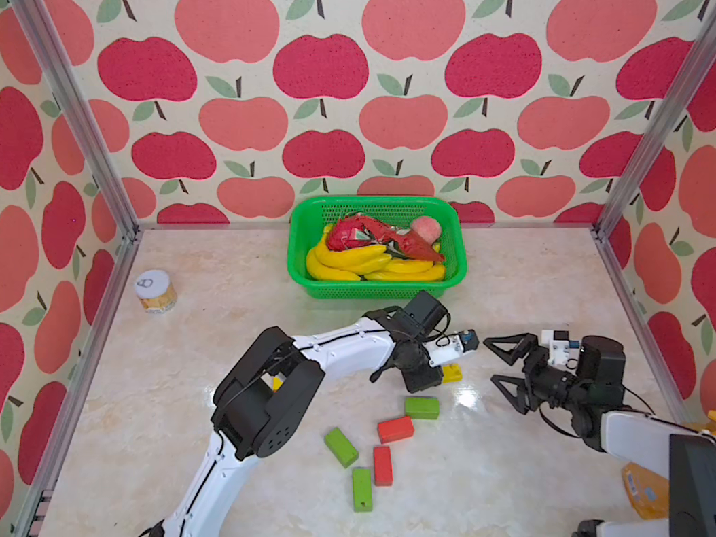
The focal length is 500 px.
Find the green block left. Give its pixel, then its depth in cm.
(337, 442), 87.8 cm
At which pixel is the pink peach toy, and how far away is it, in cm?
(428, 227), 113.4 cm
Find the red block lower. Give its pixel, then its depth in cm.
(382, 455), 86.3 cm
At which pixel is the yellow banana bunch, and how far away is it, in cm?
(375, 263), 104.7 cm
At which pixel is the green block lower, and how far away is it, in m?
(362, 490), 0.825 m
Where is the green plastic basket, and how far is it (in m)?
(308, 215), 1.153 m
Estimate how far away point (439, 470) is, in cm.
86.1
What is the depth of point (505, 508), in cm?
82.8
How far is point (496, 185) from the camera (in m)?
1.189
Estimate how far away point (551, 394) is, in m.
0.791
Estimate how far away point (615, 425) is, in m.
0.645
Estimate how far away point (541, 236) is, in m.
1.220
